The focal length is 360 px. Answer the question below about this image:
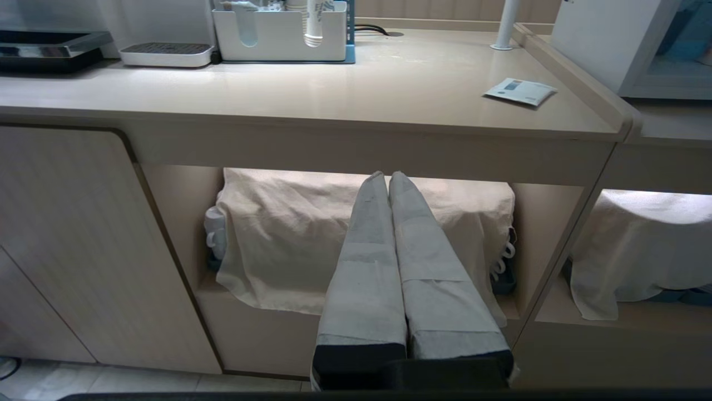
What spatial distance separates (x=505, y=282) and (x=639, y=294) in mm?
328

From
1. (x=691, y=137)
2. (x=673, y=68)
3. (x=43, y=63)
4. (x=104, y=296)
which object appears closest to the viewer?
(x=691, y=137)

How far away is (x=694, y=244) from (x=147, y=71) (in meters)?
1.265

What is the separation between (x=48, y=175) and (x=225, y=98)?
1.265 feet

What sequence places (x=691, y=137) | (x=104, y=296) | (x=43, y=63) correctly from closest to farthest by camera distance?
(x=691, y=137) < (x=43, y=63) < (x=104, y=296)

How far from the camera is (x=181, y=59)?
76.3 centimetres

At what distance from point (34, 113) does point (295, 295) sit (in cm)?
63.1

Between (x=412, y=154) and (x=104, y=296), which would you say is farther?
(x=104, y=296)

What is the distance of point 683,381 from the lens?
0.958 m

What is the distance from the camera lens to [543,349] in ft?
3.109

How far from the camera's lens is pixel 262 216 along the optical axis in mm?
900

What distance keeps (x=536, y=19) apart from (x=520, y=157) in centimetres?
74.6

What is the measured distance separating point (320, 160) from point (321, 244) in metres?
0.326

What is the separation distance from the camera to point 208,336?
1004mm

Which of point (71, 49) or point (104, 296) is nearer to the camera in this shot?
point (71, 49)

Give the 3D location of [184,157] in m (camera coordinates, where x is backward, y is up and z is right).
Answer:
(-0.644, 0.086, -0.310)

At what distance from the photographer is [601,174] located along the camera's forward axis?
1.997ft

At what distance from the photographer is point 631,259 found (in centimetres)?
83.6

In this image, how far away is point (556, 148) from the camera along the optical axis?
1.894 ft

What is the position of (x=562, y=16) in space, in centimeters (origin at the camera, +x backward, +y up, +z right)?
(-82.7, 43.6, 47.2)

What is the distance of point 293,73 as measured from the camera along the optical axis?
753 mm

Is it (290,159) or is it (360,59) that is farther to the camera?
(360,59)

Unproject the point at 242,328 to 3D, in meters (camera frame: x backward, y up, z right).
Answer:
(-0.977, -0.336, -0.314)
